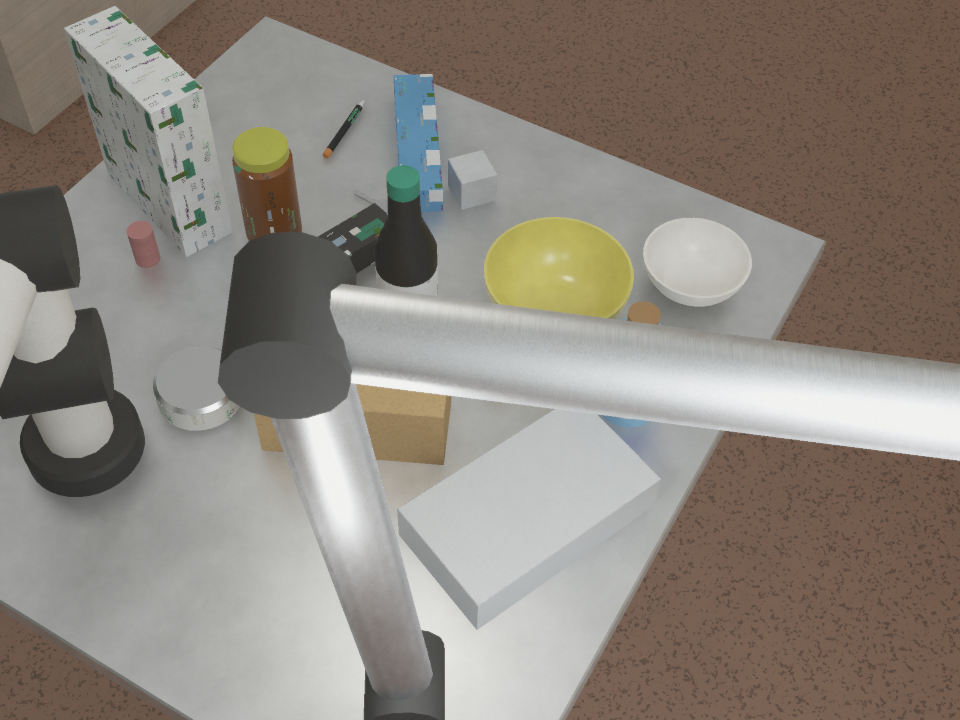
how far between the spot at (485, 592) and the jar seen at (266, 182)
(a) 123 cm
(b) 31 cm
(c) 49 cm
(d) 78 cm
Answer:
c
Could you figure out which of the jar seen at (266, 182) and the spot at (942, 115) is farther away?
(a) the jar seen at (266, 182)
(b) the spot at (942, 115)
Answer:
b
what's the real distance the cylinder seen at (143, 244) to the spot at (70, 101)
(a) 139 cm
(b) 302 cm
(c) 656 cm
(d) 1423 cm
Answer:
a
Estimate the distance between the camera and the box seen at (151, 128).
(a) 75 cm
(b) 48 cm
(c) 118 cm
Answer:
c
